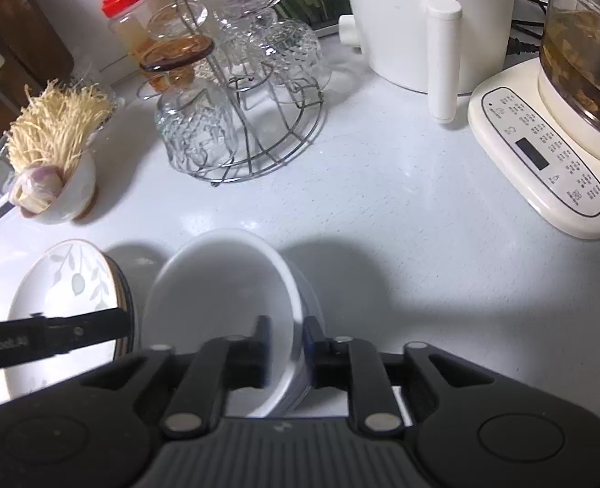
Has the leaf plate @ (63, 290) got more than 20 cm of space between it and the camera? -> yes
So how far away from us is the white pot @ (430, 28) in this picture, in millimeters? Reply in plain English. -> The range from the camera to the white pot @ (430, 28) is 186 mm.
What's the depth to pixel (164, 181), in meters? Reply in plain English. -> The distance between the lens and pixel (164, 181) is 0.341 m.
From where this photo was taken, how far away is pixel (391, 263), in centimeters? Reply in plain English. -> Looking through the camera, pixel (391, 263) is about 24.5 cm away.
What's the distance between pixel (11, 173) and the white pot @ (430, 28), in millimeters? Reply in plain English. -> Pixel (11, 173) and the white pot @ (430, 28) are 682 mm apart.
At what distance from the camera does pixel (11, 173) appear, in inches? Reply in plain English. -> The distance between the lens and pixel (11, 173) is 17.8 in.
